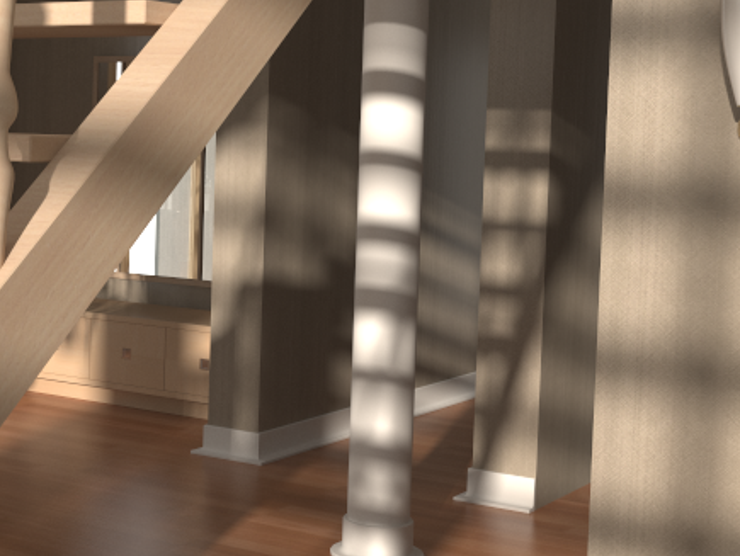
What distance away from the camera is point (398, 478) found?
16.0 ft

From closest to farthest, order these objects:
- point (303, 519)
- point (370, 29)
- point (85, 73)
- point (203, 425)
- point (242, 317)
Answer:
point (370, 29), point (303, 519), point (242, 317), point (203, 425), point (85, 73)

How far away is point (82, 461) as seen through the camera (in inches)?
239

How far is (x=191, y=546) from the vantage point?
4.94 meters

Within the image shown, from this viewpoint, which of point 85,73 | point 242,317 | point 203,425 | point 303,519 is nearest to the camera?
point 303,519

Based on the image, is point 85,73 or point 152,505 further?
point 85,73

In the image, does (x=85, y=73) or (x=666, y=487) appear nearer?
(x=666, y=487)

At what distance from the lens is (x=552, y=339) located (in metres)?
5.72

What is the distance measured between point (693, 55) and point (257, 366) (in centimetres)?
347

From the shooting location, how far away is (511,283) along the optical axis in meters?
5.67

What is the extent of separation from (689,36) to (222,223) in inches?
137

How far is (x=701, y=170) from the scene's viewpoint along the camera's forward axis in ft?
9.91

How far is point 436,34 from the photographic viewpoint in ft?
24.4

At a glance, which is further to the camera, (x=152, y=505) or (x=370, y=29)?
(x=152, y=505)

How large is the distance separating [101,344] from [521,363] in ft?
7.90

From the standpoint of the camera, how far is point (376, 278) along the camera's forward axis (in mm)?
4797

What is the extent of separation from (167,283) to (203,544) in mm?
2885

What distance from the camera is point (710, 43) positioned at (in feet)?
9.83

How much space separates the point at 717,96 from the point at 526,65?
262 centimetres

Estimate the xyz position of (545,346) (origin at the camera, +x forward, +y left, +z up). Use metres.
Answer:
(5.67, -0.63, -0.25)

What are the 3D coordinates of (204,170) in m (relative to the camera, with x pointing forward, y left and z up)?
(7.54, 0.83, 0.54)

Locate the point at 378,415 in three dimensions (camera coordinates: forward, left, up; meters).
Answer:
(4.84, -0.02, -0.43)

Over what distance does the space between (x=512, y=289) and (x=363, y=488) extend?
1153 millimetres
